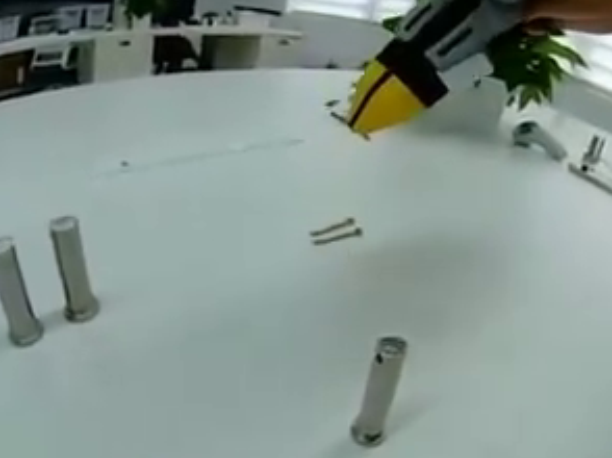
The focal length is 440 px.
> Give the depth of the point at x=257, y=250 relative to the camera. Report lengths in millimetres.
353 millimetres.
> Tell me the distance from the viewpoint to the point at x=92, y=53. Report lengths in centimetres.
246.5 centimetres.
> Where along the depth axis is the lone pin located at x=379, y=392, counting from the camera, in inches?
7.3 inches.
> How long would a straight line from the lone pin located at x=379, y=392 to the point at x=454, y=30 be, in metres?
0.223 metres.
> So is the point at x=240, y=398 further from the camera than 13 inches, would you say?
No.
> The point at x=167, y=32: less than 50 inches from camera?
No.
